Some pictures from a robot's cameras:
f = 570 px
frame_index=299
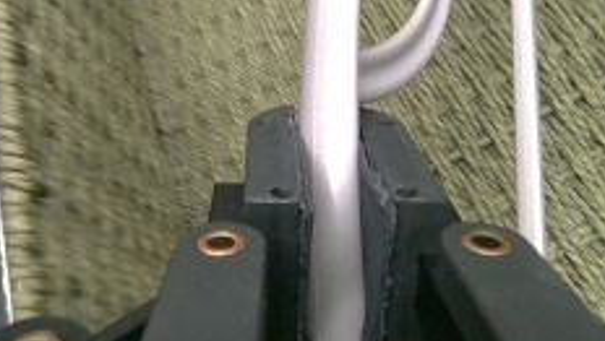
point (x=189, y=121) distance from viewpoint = 27.0cm
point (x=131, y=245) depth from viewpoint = 18.0cm
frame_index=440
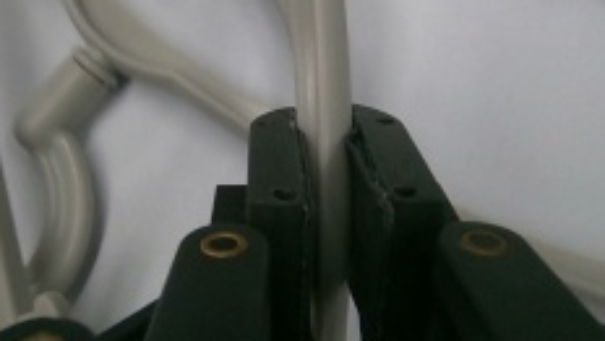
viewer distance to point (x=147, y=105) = 14.1cm
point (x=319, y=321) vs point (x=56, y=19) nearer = point (x=319, y=321)
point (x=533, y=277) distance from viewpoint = 6.7cm
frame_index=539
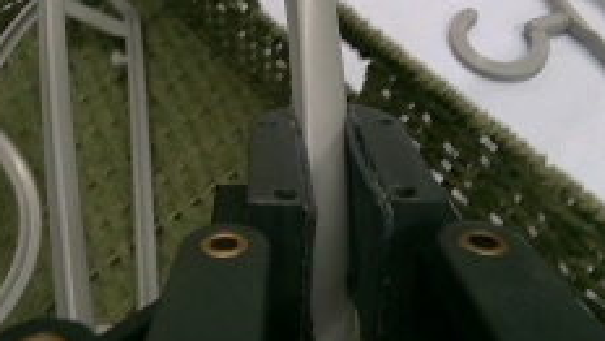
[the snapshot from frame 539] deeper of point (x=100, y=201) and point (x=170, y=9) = point (x=170, y=9)
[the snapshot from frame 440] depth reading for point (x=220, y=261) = 6.9cm
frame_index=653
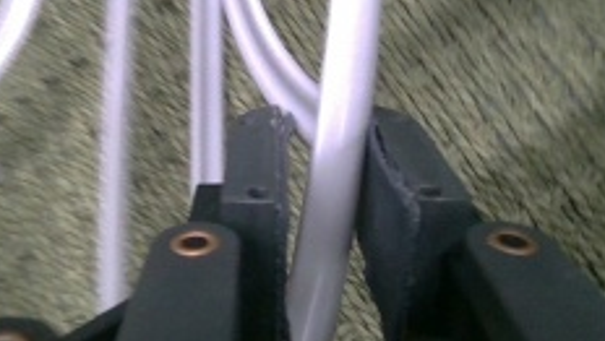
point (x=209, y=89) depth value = 18.7cm
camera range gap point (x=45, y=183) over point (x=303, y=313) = 9.8cm
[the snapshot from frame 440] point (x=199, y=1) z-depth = 14.4cm
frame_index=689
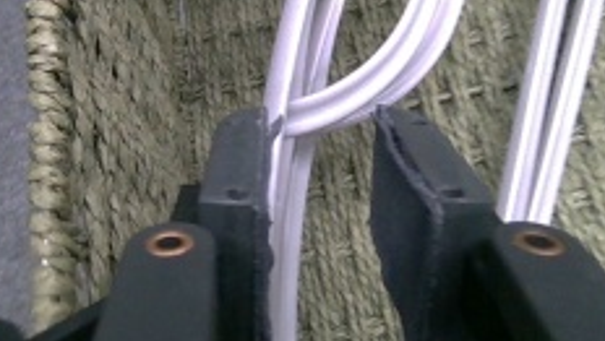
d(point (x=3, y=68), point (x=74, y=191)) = 92.8cm
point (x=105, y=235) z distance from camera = 11.4cm
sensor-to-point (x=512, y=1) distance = 22.4cm
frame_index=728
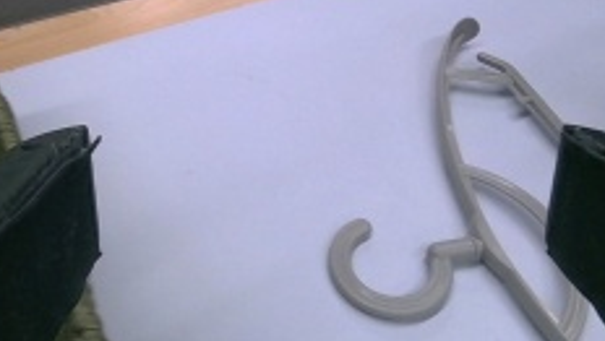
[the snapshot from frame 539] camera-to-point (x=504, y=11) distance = 39.9cm
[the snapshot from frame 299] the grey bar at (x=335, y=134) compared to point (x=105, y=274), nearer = the grey bar at (x=335, y=134)
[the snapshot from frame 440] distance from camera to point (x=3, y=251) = 11.9cm
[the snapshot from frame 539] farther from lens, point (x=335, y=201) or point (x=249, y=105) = point (x=249, y=105)
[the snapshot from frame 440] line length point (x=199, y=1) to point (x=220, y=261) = 9.5cm
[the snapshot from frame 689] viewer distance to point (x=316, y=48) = 16.9cm
